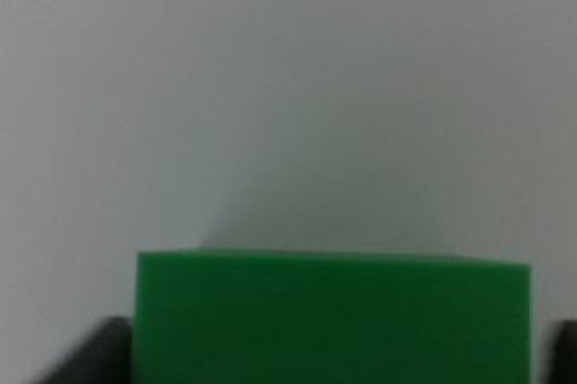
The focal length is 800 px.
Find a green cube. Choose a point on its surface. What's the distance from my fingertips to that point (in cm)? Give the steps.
Where the fingertips would meet: pixel (340, 382), depth ≈ 11.9 cm
Green cube: pixel (331, 367), depth ≈ 10.2 cm
Forward = object depth - fingertip depth = 10.2 - 11.9 = -1.7 cm
Right of the fingertips ≈ -0.2 cm
Down from the fingertips ≈ -0.6 cm
Total distance = sqrt(forward^2 + right^2 + down^2) = sqrt((-1.7)^2 + (-0.2)^2 + (-0.6)^2) = 1.8 cm
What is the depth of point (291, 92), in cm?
15.5
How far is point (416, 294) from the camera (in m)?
0.104
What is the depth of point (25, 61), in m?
0.156
